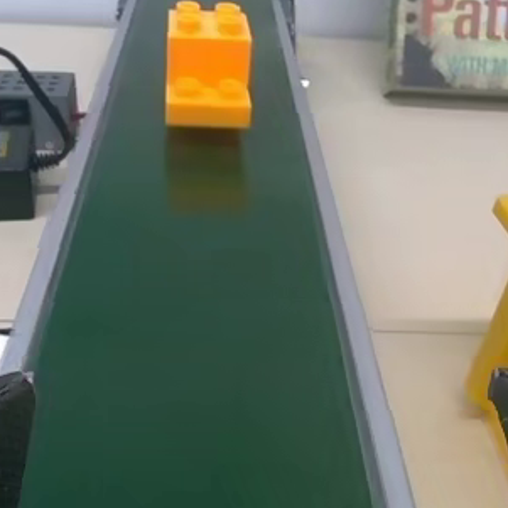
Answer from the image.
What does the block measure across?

The block measures 0.034 m across.

